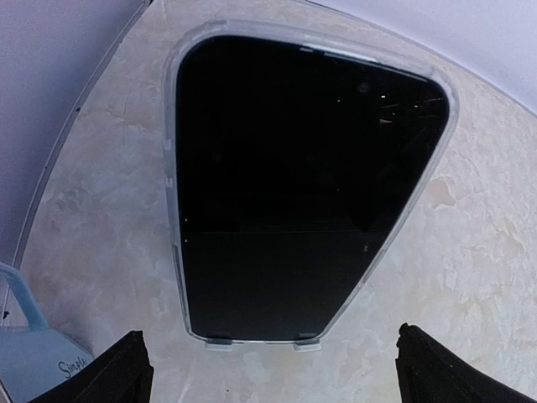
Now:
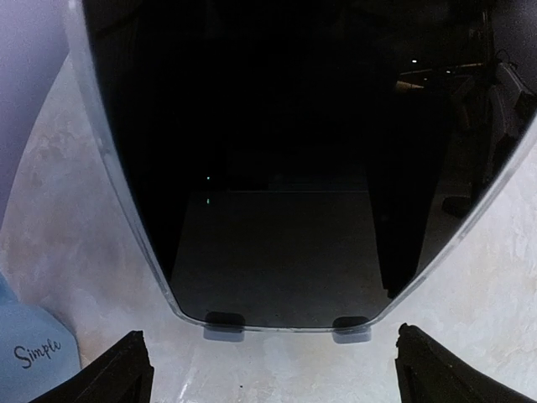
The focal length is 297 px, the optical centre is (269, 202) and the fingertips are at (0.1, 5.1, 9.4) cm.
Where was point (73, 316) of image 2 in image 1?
[90, 339]
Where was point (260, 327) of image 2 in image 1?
[243, 340]
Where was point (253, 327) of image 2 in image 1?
[238, 341]
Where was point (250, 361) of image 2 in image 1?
[234, 370]
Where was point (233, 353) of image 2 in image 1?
[221, 364]
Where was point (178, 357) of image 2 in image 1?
[178, 369]
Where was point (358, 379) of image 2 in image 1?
[317, 383]
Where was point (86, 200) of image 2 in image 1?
[101, 246]
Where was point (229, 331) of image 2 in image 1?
[222, 344]
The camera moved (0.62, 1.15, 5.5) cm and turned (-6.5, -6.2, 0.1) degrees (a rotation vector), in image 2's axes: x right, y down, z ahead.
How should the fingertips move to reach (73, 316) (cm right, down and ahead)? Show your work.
Match in image 1: (90, 339)
Lens distortion: large, but it has little effect on this depth
Corrected for the turn = (90, 339) rotated by (6.5, 6.2, -0.1) degrees = (138, 294)
Shift in x = 138 - 73 = 65 px
Pixels from centre = 138 - 269 = -131 px
Depth = (focal length * move right - pixels from centre * move ahead) / shift = (297 * 0.62 - (-131) * 5.5) / 65 = (184.14 - (-720.5)) / 65 = 904.64 / 65 = 13.9 cm
Right of the camera ~ -11.5 cm
Down from the camera ~ 6.7 cm
From the fingertips = (right, down, depth) - fingertips = (-11.5, 6.7, 13.9) - (0.1, 5.1, 9.4) = (-11.6, 1.6, 4.5) cm
Between the fingers? no
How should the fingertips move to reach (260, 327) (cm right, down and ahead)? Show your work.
Match in image 1: (243, 340)
Lens distortion: too large to triangulate
Depth ~ 10.5 cm
Right of the camera ~ -0.3 cm
Down from the camera ~ 4.7 cm
From the fingertips = (right, down, depth) - fingertips = (-0.3, 4.7, 10.5) - (0.1, 5.1, 9.4) = (-0.4, -0.4, 1.1) cm
Between the fingers? maybe
